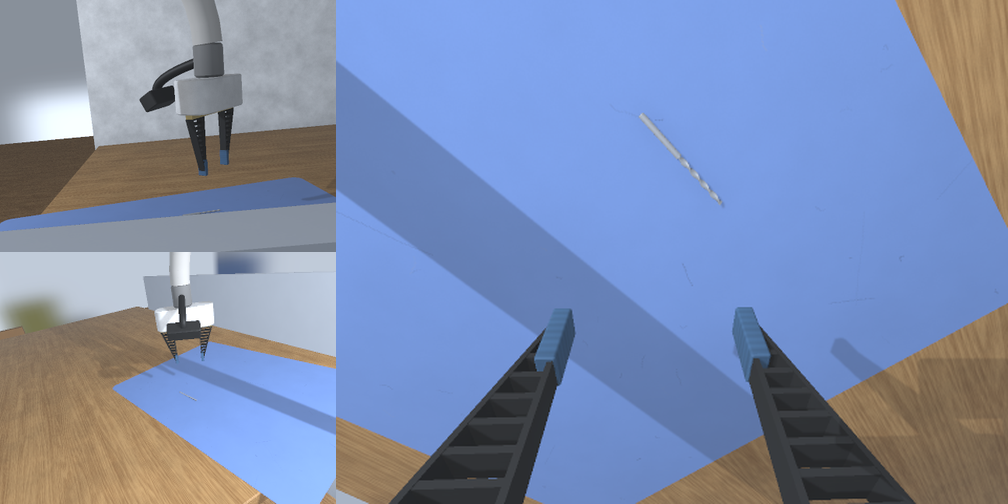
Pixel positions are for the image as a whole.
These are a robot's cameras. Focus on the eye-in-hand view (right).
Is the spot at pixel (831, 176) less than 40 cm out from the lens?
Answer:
Yes.
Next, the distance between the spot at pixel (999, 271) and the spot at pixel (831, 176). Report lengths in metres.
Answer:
My estimate is 0.131 m.
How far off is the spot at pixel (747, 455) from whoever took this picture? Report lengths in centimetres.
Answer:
Its depth is about 29.2 cm.
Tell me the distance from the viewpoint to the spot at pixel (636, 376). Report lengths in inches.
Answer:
I'd say 9.5 in.
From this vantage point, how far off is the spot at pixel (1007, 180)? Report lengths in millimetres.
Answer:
Depth: 176 mm.
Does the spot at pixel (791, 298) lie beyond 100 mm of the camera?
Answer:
Yes.
